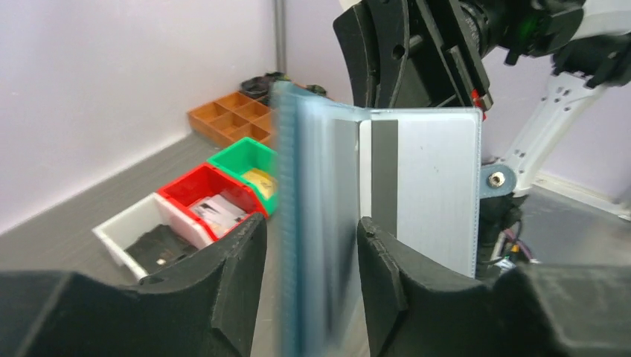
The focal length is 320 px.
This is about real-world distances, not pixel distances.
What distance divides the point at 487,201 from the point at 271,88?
69.6 cm

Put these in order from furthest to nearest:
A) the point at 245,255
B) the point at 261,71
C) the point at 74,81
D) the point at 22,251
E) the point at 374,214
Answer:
1. the point at 261,71
2. the point at 74,81
3. the point at 22,251
4. the point at 374,214
5. the point at 245,255

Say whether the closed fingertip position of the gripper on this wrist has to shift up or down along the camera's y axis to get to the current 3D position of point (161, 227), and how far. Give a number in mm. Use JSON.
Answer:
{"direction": "down", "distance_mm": 75}

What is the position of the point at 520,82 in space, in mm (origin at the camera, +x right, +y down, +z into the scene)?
(467, -222, 724)

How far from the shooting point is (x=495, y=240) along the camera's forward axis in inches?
23.99

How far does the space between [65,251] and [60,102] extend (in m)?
0.296

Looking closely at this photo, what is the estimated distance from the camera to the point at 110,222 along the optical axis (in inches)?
21.82

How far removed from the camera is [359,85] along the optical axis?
0.196 m

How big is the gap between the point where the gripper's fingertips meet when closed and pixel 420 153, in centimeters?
6.1

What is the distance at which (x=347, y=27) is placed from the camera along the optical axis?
0.198 m

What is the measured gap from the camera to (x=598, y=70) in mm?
417

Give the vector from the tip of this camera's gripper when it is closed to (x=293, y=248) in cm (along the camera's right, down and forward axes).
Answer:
(-0.4, 0.4, -4.8)

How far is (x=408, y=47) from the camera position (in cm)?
17.4

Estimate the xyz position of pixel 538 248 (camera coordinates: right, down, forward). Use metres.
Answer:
(0.447, 0.135, 0.637)

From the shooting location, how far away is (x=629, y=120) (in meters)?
0.645

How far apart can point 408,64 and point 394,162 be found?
6.9cm

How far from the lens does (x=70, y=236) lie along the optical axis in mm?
622

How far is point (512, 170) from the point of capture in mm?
515

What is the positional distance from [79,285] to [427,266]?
7.5 cm

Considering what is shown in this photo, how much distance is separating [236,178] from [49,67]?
40.6cm

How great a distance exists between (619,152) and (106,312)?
93.9 centimetres

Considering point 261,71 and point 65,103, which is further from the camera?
point 261,71

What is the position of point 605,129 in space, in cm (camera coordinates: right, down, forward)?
(61.7, -10.8, 67.6)

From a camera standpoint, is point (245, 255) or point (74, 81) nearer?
point (245, 255)

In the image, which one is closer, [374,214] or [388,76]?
[374,214]

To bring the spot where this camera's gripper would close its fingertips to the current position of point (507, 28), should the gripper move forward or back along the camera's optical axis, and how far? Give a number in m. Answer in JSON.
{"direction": "forward", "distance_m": 0.107}

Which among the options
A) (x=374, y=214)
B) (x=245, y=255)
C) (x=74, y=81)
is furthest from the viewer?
(x=74, y=81)
